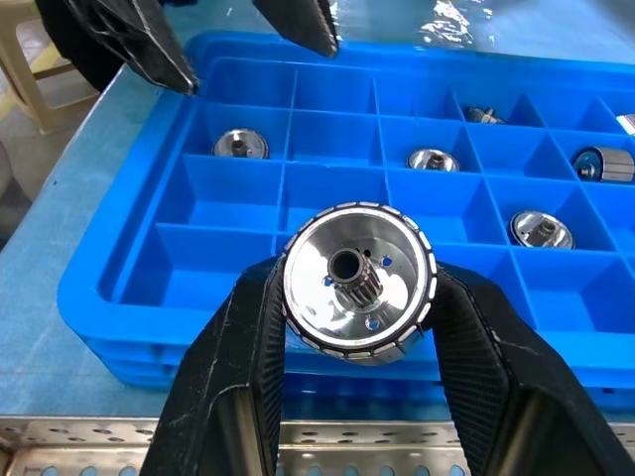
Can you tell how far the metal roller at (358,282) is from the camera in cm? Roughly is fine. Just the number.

8

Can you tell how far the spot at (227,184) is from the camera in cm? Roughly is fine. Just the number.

20

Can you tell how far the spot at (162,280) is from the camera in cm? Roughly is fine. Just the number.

17

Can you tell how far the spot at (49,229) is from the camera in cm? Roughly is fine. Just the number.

21

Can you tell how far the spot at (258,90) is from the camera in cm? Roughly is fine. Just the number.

25

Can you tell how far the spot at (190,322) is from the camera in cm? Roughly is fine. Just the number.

12

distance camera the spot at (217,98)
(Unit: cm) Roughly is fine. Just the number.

24

